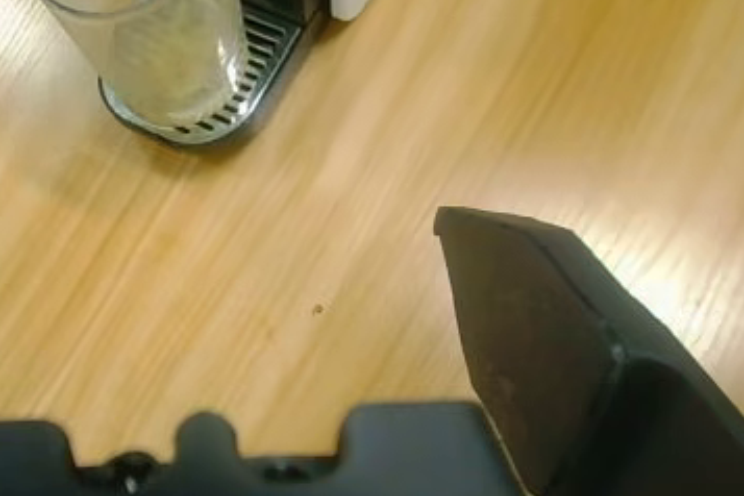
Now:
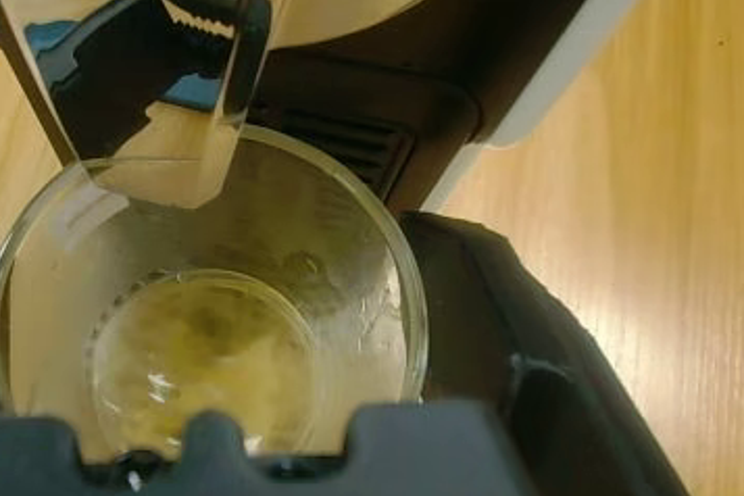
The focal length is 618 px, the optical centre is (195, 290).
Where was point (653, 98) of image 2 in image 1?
out of view
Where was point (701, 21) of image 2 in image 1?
out of view
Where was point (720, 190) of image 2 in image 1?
out of view
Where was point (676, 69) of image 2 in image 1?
out of view
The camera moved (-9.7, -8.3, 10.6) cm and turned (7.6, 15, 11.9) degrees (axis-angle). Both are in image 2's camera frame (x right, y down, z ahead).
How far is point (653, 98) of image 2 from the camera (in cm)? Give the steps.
Same point in image 1: out of view, so can't triangulate
Estimated depth ~ 23.3 cm
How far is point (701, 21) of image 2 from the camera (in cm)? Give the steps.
Same point in image 1: out of view, so can't triangulate
Estimated depth ~ 24.4 cm
